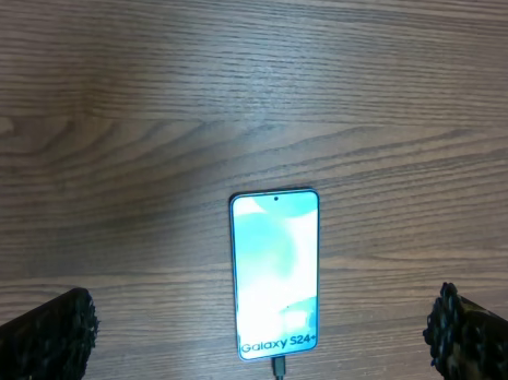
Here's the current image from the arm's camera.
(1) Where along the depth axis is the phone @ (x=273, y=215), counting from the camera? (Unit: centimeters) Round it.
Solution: about 29 cm
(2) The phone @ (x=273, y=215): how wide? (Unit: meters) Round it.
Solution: about 0.07 m
